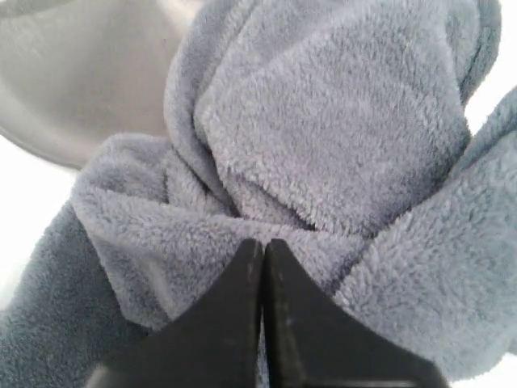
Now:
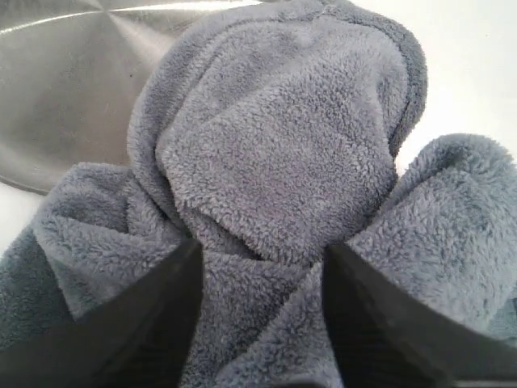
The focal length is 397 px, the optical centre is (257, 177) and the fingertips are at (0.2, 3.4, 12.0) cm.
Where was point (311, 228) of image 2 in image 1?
[372, 194]
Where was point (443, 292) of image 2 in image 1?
out of view
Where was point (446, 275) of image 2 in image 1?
out of view
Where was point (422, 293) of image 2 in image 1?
[512, 263]
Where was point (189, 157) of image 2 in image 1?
[231, 117]
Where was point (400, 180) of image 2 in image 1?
[475, 136]
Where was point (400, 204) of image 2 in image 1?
[482, 160]
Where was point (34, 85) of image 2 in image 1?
[66, 56]
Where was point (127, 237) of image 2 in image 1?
[168, 208]
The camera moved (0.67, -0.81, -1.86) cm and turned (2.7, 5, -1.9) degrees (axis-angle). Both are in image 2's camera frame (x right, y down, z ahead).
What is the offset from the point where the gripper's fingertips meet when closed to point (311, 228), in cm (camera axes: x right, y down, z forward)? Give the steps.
In image 1: (372, 194)
Lens distortion: small
Without the rotation = (372, 194) rotated by (-2.7, -5, 1.9) degrees = (335, 215)
Shift in x = 335 − 311 = 24 px
Pixels from centre = 335 − 257 = 78 px
Depth = (focal length × move right − pixels from centre × move ahead) / shift = (397 × 0.67 − 78 × (-1.86)) / 24 = (265.99 − (-145.08)) / 24 = 411.07 / 24 = 17.1 cm
Right of the camera = (x − centre x) × depth / focal length = (311 − 257) × 17.1 / 397 = 2.3 cm
Down from the camera = (y − centre y) × depth / focal length = (228 − 177) × 17.1 / 397 = 2.2 cm
From the fingertips = (right, down, depth) − fingertips = (2.3, 2.2, 17.1) − (0.2, 3.4, 12.0) = (2.1, -1.2, 5.1) cm
Between the fingers? no
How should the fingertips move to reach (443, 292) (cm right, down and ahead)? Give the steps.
In image 1: out of view, so can't triangulate
Estimated depth ≈ 13.9 cm
Right of the camera = (x − centre x) × depth / focal length = (443 − 257) × 13.9 / 397 = 6.5 cm
Down from the camera = (y − centre y) × depth / focal length = (292 − 177) × 13.9 / 397 = 4.0 cm
From the fingertips = (right, down, depth) − fingertips = (6.5, 4.0, 13.9) − (0.2, 3.4, 12.0) = (6.3, 0.6, 1.9) cm
Between the fingers? no
